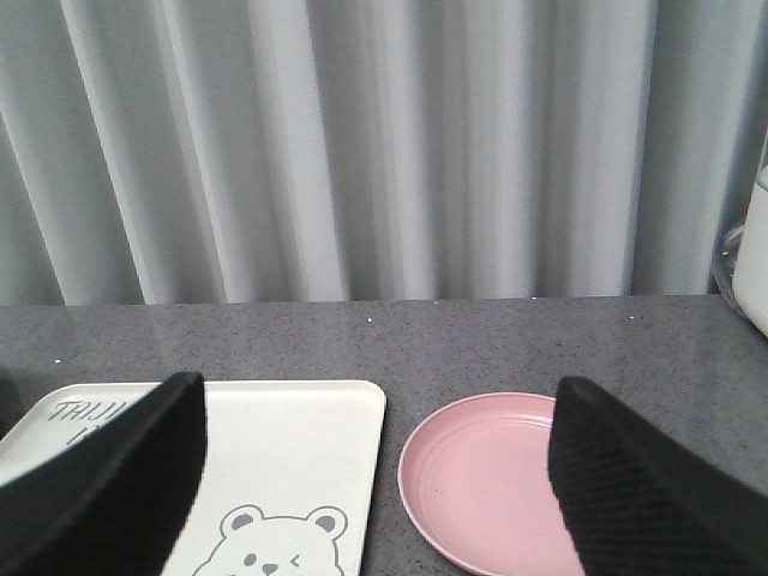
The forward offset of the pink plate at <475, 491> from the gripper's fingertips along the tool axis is 29.1cm.
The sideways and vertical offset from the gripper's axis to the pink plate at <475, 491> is 7.8cm to the right and 27.5cm down.
